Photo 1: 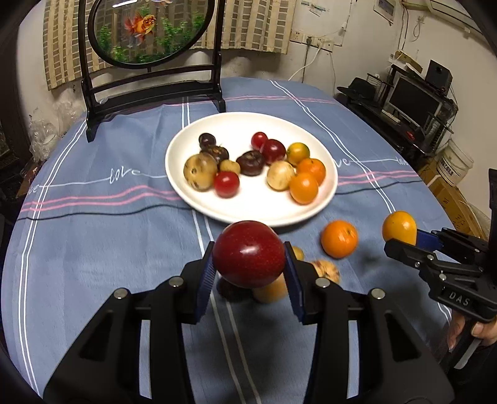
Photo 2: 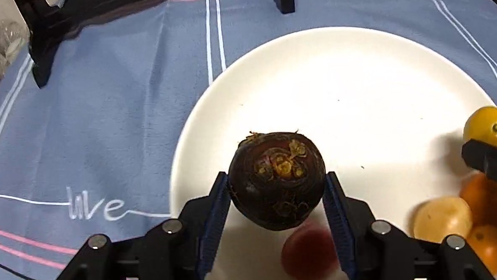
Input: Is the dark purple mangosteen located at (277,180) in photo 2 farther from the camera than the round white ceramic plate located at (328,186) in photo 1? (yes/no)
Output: no
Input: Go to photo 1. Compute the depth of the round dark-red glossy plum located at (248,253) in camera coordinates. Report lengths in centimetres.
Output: roughly 9.2 centimeters
